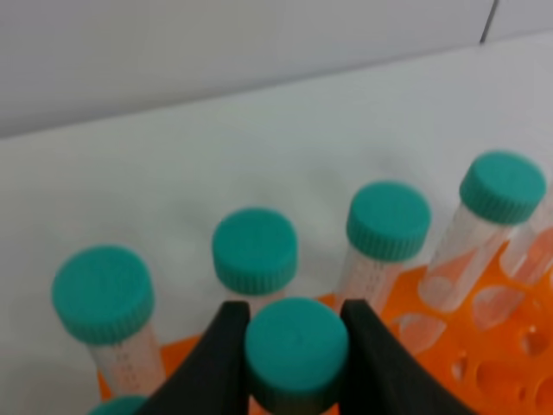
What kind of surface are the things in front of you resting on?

A plain, pale grey-white surface

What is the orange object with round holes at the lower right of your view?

A tube rack

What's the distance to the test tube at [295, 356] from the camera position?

roughly 97 millimetres

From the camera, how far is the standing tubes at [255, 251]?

roughly 124 millimetres

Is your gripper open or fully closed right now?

It is partly open, with its fingers on either side of a cap.

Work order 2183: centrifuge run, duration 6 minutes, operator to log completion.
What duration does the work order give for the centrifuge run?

6 minutes

